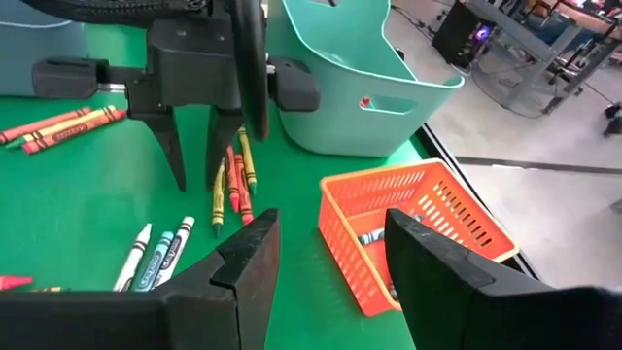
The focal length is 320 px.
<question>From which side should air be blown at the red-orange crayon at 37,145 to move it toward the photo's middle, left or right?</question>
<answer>Left</answer>
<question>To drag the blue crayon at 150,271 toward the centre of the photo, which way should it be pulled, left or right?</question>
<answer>Right</answer>
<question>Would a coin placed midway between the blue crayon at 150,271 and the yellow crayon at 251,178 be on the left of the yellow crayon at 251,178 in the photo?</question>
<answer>Yes</answer>
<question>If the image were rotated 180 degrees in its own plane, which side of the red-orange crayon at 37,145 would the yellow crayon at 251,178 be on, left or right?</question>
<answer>Left</answer>
